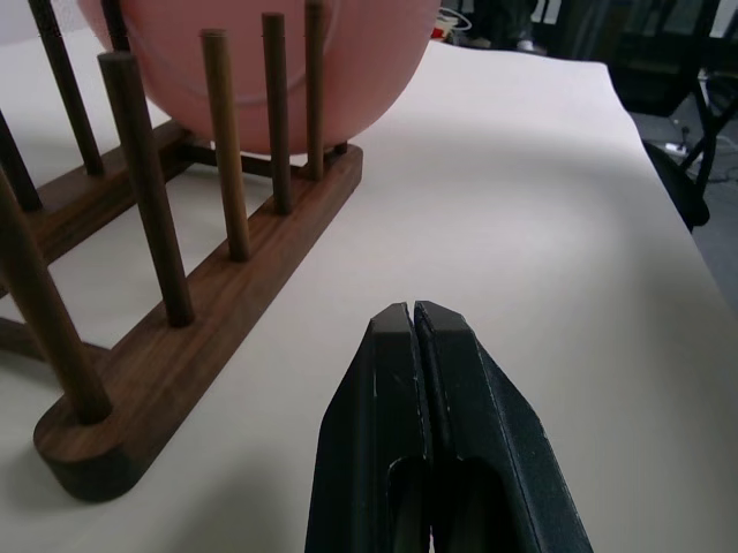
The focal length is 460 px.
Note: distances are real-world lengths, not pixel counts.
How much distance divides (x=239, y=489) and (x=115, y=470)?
3.1 cm

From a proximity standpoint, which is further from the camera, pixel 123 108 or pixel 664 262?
pixel 664 262

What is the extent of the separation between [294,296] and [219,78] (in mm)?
86

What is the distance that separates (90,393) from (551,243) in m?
0.210

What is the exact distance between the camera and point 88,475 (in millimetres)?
112

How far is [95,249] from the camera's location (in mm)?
202

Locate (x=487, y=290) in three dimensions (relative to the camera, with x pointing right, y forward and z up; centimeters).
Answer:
(5.1, 20.0, -0.5)

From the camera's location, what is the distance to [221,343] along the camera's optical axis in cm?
15.2

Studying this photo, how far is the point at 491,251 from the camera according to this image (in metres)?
0.224

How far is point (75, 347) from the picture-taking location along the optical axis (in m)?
0.104

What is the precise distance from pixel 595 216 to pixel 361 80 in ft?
0.510

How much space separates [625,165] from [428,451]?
13.39 inches

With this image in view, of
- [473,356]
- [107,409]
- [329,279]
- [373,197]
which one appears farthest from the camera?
[373,197]

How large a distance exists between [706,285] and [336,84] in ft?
0.662

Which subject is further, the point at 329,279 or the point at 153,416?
the point at 329,279

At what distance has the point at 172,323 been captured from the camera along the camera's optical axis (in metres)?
0.144

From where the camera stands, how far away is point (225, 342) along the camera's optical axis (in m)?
0.153

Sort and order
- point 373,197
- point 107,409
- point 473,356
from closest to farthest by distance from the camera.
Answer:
point 473,356, point 107,409, point 373,197

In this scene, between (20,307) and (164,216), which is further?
(164,216)

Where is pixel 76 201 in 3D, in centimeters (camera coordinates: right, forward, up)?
(-13.2, 20.2, 3.5)

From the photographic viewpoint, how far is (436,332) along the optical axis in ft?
0.263

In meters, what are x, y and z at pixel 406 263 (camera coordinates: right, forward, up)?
(0.017, 0.211, 0.007)

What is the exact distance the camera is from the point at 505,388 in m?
0.070
